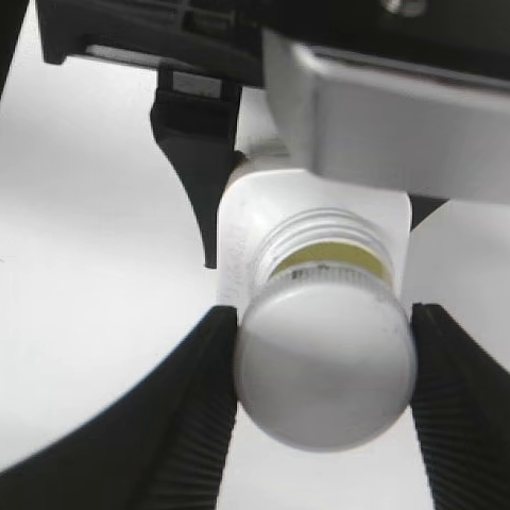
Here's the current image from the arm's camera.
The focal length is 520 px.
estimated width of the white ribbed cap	0.038 m.
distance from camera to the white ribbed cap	0.110 m.
